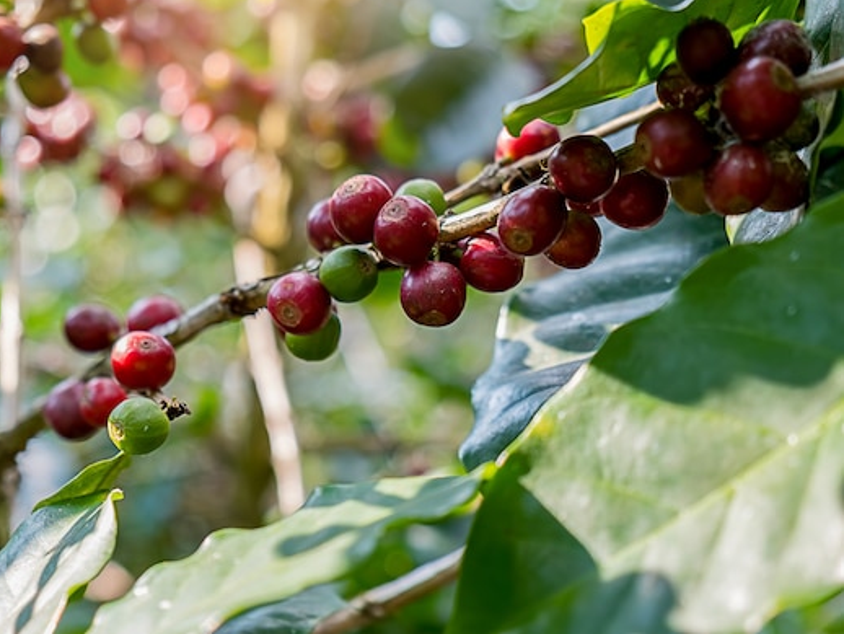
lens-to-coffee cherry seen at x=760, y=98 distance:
0.276 meters.
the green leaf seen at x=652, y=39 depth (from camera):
0.303 meters.
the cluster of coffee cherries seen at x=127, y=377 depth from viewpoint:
0.341 meters.
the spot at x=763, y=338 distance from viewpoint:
0.262 meters.
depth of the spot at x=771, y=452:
0.253 meters.
